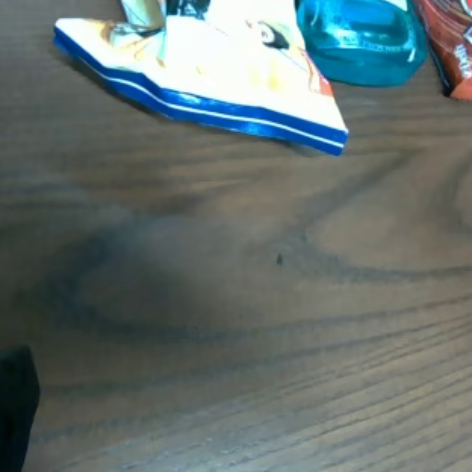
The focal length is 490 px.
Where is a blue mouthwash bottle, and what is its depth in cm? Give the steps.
Position in the image: (360, 26)
Opposite edges: (298, 6), (410, 6)
Size in pixels = 410 - 298 = 112 px
Actual size ≈ 6.7 cm
Distance = focal length × actual size / size in pixels = 490 × 6.7 / 112 = 29.3 cm
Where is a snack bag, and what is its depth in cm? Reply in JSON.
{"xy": [201, 58], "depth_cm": 19.9}
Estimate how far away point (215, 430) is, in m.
0.203
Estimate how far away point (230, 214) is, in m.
0.242
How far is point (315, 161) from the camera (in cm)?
26.8
